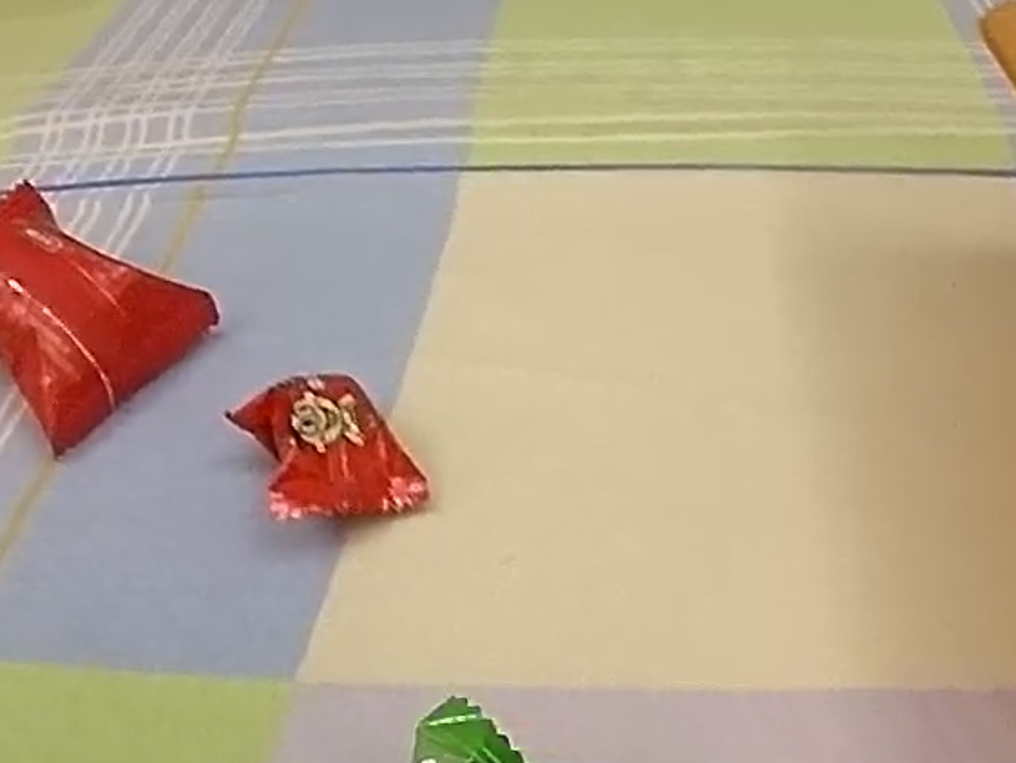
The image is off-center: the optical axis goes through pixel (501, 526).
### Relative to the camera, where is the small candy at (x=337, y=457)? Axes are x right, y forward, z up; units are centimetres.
(-2.5, 25.1, 1.2)

